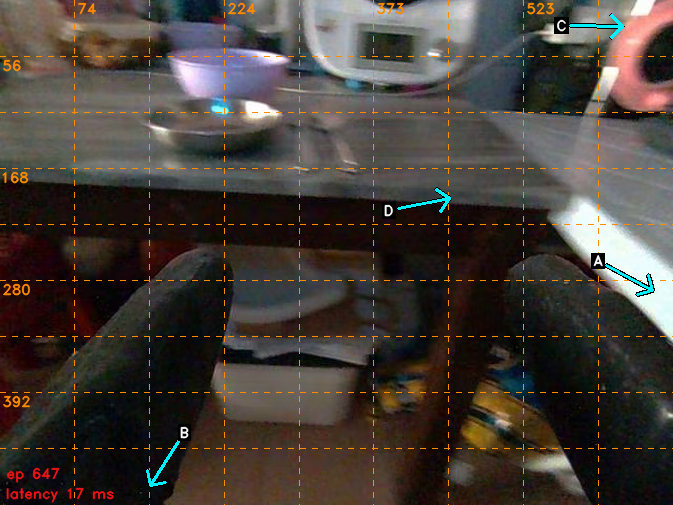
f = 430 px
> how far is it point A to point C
It comes to 0.503 metres.
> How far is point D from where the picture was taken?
0.380 metres, roughly.
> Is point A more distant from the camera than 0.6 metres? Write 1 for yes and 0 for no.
0
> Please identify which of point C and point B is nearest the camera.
Point B sits closer.
